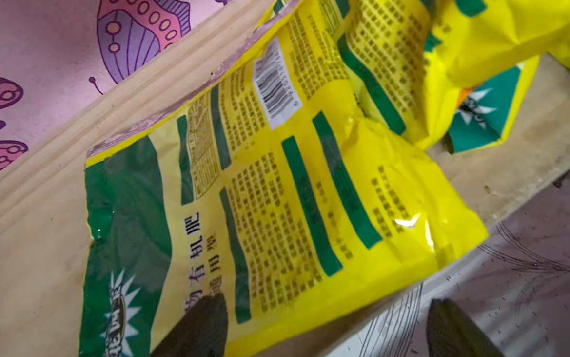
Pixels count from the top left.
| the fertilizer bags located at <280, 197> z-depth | 0.11 m. |
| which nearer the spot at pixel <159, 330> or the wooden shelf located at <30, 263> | The spot at pixel <159, 330>. |
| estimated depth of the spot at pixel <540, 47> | 0.06 m. |
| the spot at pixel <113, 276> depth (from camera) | 0.15 m. |
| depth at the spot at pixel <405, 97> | 0.09 m. |
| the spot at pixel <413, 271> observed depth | 0.08 m. |
